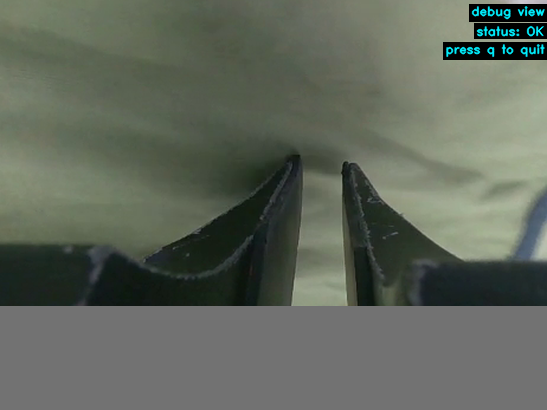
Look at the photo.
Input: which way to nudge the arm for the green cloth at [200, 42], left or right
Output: left
